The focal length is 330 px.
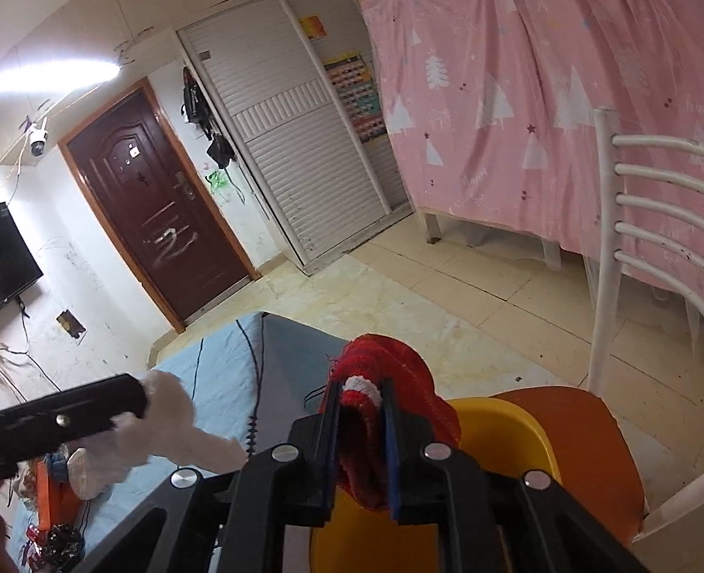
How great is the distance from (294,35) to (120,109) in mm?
1461

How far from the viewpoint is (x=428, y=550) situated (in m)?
0.326

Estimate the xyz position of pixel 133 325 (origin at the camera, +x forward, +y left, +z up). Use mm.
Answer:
(2333, 1870, -302)

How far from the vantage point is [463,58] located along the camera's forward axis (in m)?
1.044

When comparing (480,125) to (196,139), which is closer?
(480,125)

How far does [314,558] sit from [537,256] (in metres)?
1.477

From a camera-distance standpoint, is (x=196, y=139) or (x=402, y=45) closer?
(x=402, y=45)

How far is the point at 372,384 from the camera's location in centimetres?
11.1

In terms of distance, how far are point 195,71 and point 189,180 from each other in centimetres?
95.0

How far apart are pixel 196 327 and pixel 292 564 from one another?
2.643m

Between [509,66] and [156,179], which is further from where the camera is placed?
[156,179]

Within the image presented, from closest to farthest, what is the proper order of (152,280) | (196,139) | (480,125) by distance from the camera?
(480,125) → (196,139) → (152,280)

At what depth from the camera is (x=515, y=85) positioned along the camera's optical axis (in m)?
0.921

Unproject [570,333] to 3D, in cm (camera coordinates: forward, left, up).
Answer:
(98.2, -78.9, -15.9)

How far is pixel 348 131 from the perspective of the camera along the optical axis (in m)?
2.091

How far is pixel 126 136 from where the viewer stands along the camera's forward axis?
192.8 centimetres

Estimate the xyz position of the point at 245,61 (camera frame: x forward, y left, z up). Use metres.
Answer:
(1.648, 0.681, 1.447)

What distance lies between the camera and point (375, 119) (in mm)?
2176

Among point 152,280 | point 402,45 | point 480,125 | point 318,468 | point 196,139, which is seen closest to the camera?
point 318,468

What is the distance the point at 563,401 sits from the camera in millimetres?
427

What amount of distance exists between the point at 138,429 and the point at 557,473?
0.906 feet

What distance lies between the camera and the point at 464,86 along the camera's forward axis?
1.120 m

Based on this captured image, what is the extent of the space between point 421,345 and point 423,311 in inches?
8.52
